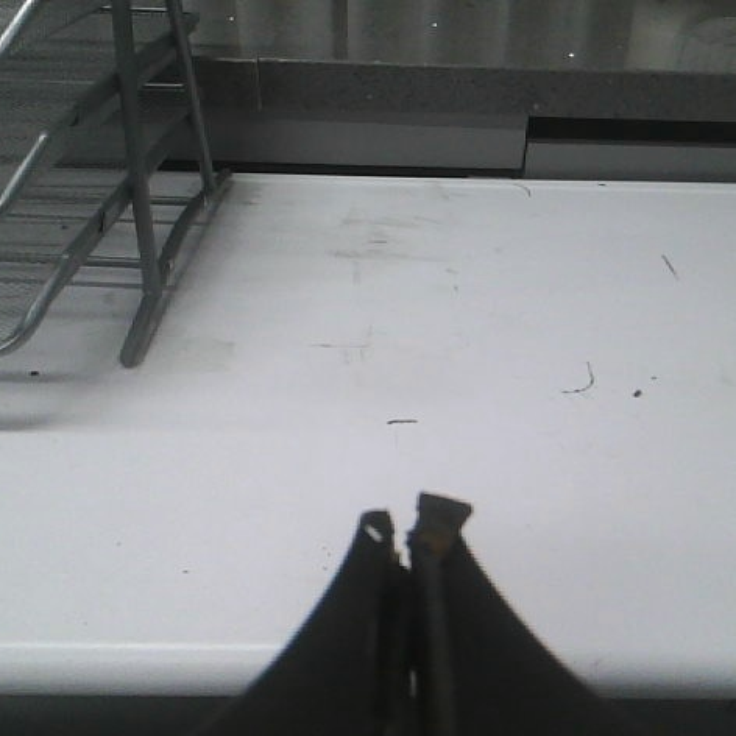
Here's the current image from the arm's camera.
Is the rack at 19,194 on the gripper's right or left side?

left

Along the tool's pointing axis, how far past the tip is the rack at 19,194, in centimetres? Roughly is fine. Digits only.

24

